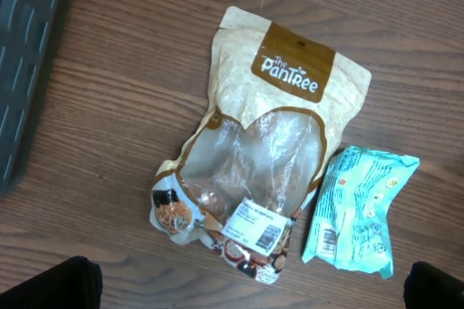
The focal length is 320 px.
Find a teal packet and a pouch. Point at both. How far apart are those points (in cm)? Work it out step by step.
Teal packet: pixel (360, 213), depth ≈ 29.1 cm
Pouch: pixel (264, 152), depth ≈ 28.0 cm
Offset in the image plane ≈ 10.2 cm
Depth offset = 29.1 − 28.0 = 1.1 cm
Straight-line distance = √(offset in the image plane² + depth offset²) = √(10.2² + 1.1²) = 10.3 cm
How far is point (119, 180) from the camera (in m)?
0.301
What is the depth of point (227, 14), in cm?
30.7
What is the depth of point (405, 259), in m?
0.323
